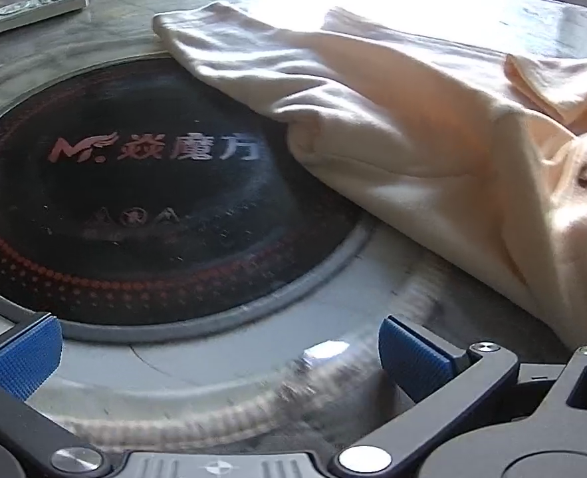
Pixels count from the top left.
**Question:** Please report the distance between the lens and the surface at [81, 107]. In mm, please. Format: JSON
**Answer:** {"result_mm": 274}

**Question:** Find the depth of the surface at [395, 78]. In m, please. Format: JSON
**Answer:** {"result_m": 0.257}

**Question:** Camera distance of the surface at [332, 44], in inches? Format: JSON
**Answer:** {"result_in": 11.9}

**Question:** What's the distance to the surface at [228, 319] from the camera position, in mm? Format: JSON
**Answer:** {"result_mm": 176}

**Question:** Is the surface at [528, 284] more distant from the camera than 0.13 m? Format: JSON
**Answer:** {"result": true}

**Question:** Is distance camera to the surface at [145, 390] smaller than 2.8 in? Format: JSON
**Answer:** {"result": false}

